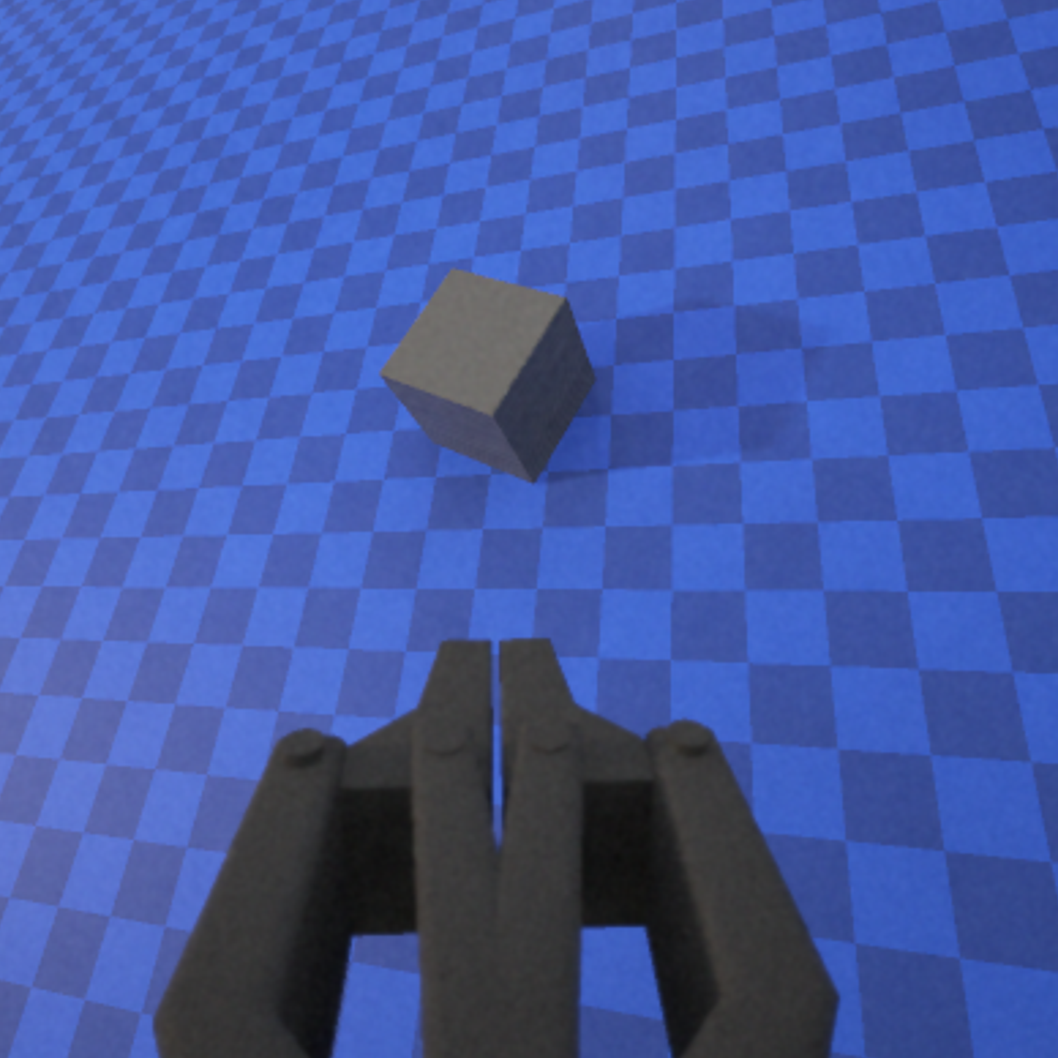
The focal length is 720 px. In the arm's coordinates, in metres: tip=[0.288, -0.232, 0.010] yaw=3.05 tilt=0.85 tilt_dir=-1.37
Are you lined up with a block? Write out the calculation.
Block: pixel (492, 372)
Going straight down, the gripper lands at: (603, 765)
Gap right in the image ≈ -0.013 m
Gap up in the image ≈ 0.092 m
Image right, in the arm's axes = (cos(yaw), sin(yaw)) = (cos(3.05), sin(3.05)) = (-0.996, 0.091)
Image up, in the arm's axes = (-sin(yaw), cos(yaw)) = (-0.091, -0.996)
Move = gap right × image right + gap up × image up = -0.013 × (-0.996, 0.091) + 0.092 × (-0.091, -0.996) = (0.005, -0.093) m
Target = tip + move = (0.288, -0.232) + (0.005, -0.093) = (0.293, -0.325) m
Length of the move = √(0.005² + (-0.093)²) = 0.093 m
Lined up (within 0.02 m)? 0.093 ≥ 0.02, so no
